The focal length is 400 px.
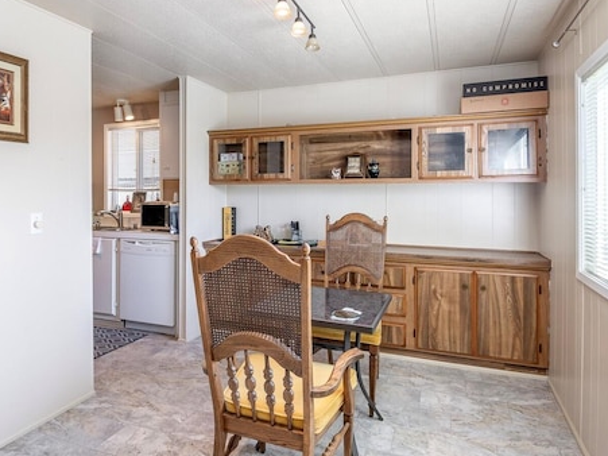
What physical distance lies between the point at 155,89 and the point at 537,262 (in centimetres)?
389

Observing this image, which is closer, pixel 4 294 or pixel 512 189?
pixel 4 294

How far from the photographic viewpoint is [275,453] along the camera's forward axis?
220 cm

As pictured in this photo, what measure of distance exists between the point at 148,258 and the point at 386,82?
289 cm

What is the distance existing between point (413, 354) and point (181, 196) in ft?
8.22

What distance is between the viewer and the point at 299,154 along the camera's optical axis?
12.7 feet

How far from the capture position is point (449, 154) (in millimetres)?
3362

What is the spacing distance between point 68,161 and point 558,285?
3349 mm

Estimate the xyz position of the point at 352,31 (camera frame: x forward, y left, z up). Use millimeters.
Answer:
(2721, -336, 1367)

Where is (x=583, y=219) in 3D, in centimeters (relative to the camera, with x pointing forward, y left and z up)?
(226, -154, 5)

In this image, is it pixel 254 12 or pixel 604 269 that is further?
pixel 254 12

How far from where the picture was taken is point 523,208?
346 cm

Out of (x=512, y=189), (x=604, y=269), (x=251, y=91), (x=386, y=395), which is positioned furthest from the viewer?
(x=251, y=91)

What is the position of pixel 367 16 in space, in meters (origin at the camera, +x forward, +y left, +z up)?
(2.49, -0.40, 1.34)

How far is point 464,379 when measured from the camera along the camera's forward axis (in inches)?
123

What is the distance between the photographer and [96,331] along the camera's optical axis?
417 cm

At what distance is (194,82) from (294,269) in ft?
10.0

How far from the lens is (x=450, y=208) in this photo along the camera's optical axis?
3.67 m

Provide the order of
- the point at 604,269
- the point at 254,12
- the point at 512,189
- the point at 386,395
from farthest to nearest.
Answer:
the point at 512,189 > the point at 386,395 > the point at 254,12 > the point at 604,269

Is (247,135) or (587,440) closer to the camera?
(587,440)

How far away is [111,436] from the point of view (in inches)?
92.3

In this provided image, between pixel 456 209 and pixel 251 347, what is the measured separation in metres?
2.71

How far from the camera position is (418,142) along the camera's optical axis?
3408mm
